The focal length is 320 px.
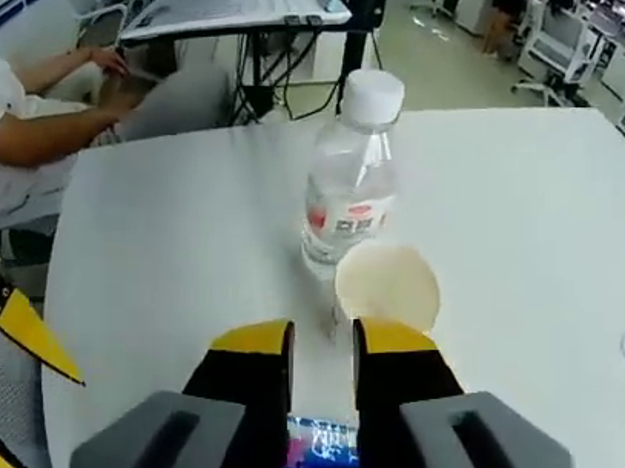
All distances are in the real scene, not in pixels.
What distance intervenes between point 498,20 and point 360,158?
364.7 centimetres

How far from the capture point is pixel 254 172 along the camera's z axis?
351mm

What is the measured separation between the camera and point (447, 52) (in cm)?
258.1

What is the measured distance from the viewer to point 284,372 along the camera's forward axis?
0.260 ft

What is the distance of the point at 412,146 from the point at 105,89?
990 millimetres

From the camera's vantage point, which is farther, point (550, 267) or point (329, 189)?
point (550, 267)

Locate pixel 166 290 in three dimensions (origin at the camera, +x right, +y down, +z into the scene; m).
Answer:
(-0.126, 0.054, 0.260)

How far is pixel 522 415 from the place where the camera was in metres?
0.21

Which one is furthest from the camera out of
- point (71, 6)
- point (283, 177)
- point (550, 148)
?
point (71, 6)

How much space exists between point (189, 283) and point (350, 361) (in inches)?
5.87

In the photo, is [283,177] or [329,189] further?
[283,177]

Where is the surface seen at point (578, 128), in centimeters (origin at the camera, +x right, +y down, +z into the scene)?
(60.9, -20.7, 52.5)

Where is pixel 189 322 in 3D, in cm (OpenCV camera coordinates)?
(-9.9, 7.6, 24.7)

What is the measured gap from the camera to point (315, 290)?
278 mm

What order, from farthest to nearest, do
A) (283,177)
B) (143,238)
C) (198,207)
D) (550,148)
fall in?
1. (550,148)
2. (283,177)
3. (198,207)
4. (143,238)

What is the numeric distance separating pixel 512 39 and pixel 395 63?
1.64 metres

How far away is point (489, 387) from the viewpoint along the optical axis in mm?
230

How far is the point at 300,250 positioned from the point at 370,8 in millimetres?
375

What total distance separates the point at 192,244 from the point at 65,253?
14.3cm

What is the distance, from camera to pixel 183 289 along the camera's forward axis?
0.865 feet

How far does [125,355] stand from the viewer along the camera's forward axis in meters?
0.22

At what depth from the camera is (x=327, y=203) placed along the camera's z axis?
0.20 m
